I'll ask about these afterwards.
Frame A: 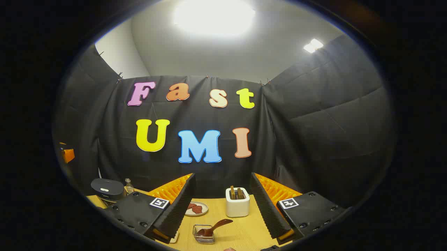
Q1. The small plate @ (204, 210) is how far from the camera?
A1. 504 millimeters

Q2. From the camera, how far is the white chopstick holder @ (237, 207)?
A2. 417 millimeters

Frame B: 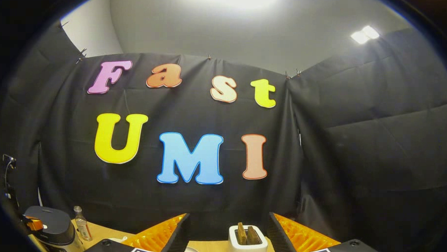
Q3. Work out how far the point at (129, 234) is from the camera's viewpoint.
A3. 528 millimeters

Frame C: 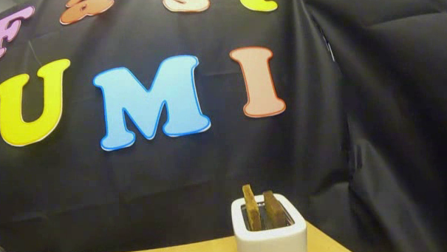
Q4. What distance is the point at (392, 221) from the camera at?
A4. 581 millimeters

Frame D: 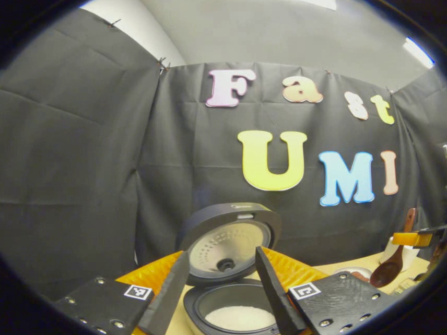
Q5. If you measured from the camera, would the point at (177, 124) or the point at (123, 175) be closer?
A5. the point at (123, 175)

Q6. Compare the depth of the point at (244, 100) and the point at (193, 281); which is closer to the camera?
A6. the point at (193, 281)

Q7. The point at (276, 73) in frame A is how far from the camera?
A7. 2375 millimeters

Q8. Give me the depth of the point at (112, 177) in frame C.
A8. 689 millimeters

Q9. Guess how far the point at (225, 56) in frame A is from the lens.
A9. 2091 millimeters

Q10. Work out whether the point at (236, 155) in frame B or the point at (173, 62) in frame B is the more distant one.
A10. the point at (173, 62) in frame B

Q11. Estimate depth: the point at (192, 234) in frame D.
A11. 259 millimeters

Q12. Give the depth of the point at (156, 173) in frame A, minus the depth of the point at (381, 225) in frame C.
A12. 137 millimeters

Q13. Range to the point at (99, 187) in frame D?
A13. 587 millimeters

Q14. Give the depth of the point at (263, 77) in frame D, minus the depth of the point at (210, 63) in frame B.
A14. -255 millimeters

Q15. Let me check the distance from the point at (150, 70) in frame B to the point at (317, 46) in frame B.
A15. 1964 millimeters

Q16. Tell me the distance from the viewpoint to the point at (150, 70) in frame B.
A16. 1001 millimeters

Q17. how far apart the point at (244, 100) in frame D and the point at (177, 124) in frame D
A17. 421 millimeters

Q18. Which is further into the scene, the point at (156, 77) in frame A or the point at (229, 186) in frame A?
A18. the point at (156, 77) in frame A

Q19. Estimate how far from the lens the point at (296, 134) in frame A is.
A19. 781 millimeters

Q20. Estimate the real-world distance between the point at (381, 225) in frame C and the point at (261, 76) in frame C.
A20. 744 millimeters

